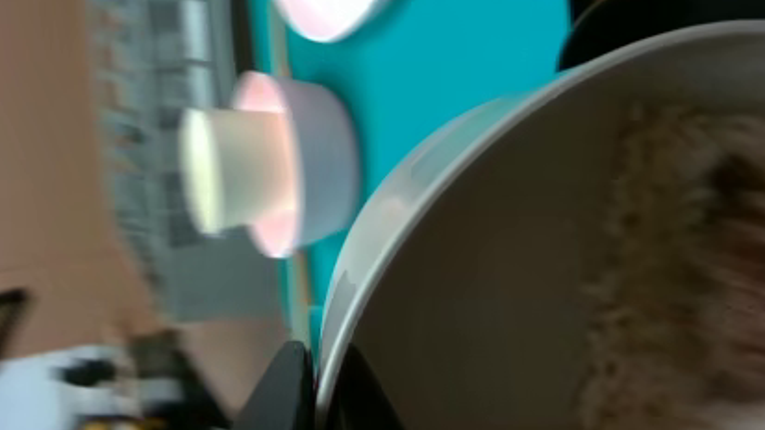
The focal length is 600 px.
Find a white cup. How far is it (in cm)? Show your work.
Pixel: (234, 141)
Opposite edges: (237, 112), (237, 225)
Apparent span = 225 − 112 = 113 px
True span ≈ 6.7 cm
Depth = focal length × true span ÷ apparent span = 600 × 6.7 ÷ 113 = 35.6 cm
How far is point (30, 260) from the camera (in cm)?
95.1
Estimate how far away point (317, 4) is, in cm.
37.0
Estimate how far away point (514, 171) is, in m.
0.12
